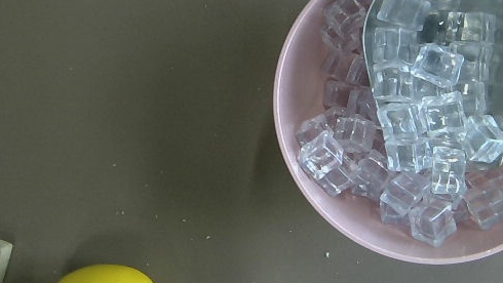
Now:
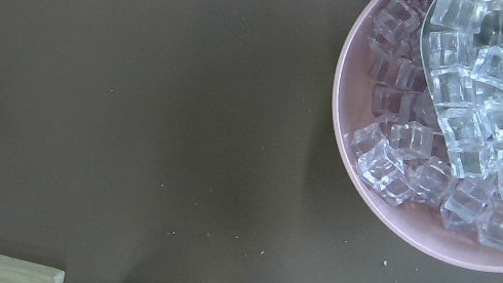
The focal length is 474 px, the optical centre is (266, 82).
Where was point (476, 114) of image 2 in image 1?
[413, 109]
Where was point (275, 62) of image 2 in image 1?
[233, 50]
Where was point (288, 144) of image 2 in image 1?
[241, 131]
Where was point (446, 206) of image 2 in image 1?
[382, 199]
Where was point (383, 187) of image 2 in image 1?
[321, 176]
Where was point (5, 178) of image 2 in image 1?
out of view
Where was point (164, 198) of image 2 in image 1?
[115, 177]
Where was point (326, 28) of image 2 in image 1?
[286, 20]
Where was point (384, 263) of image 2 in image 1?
[326, 254]
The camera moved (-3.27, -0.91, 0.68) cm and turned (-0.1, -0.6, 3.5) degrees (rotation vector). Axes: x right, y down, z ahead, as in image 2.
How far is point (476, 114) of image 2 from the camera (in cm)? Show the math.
In image 1: (413, 109)
Lens distortion: small
Without the rotation = (413, 109) rotated by (0.1, 0.6, -3.5) degrees = (420, 99)
Disparity in x = 420 - 476 = -56 px
Pixels from centre = 420 - 266 = 154 px
Depth = (focal length * move right - pixels from centre * move ahead) / disparity = (474 * (-3.27) - 154 * 0.68) / (-56) = (-1549.98 - 104.72) / (-56) = -1654.7 / (-56) = 29.5 cm
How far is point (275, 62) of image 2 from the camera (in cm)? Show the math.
In image 1: (233, 50)
Lens distortion: small
Without the rotation = (233, 50) rotated by (0.1, 0.6, -3.5) degrees = (236, 51)
Disparity in x = 236 - 275 = -39 px
Pixels from centre = 236 - 266 = -30 px
Depth = (focal length * move right - pixels from centre * move ahead) / disparity = (474 * (-3.27) - (-30) * 0.68) / (-39) = (-1549.98 - (-20.4)) / (-39) = -1529.58 / (-39) = 39.2 cm
